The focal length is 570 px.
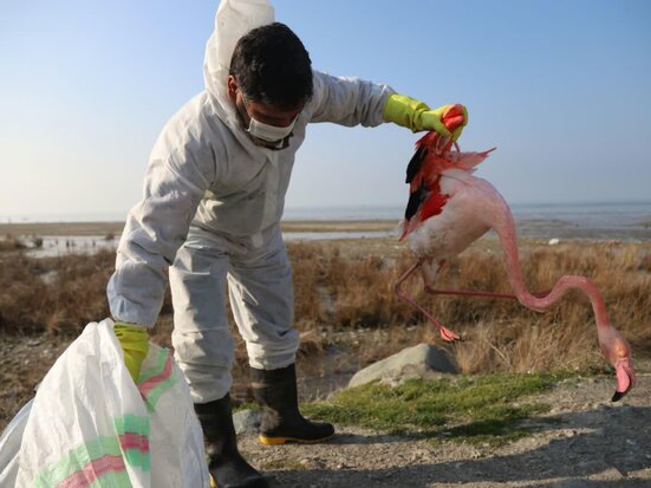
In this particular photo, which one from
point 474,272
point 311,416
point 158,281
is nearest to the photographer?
point 158,281

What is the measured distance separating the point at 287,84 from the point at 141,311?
1082 millimetres

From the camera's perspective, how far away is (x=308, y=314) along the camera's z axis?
26.4 ft

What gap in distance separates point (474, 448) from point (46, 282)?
381 inches

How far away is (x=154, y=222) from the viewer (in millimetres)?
2390

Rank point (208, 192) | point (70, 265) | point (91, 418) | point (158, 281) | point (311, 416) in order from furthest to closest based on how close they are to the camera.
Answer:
1. point (70, 265)
2. point (311, 416)
3. point (208, 192)
4. point (158, 281)
5. point (91, 418)

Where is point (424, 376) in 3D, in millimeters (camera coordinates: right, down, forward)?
(881, 1174, 5056)

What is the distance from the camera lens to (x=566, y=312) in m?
6.77

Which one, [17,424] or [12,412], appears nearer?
[17,424]

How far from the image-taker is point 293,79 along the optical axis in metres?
2.35

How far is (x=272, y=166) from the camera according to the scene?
2883mm

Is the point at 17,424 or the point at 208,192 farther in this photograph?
the point at 208,192

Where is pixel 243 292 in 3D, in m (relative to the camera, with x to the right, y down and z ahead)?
(-0.49, 0.29, 3.45)

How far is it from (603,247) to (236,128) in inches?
500

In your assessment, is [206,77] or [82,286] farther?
[82,286]

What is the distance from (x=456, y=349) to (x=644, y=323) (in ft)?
7.68

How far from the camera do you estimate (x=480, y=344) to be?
575 centimetres

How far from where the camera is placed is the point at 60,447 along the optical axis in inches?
74.4

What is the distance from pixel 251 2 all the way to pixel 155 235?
1.19m

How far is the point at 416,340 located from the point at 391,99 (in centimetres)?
444

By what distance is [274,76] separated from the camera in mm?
2318

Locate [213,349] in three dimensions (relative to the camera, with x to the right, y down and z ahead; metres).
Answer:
(-0.58, 0.55, 2.98)

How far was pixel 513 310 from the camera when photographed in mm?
7724
